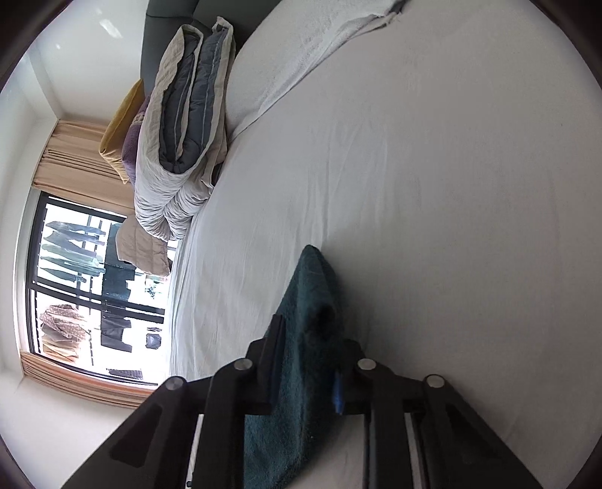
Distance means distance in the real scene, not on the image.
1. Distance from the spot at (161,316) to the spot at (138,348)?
149.8cm
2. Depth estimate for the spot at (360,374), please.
7.4cm
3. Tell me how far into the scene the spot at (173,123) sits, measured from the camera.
50.5cm
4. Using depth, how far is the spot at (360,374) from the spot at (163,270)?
213.8cm
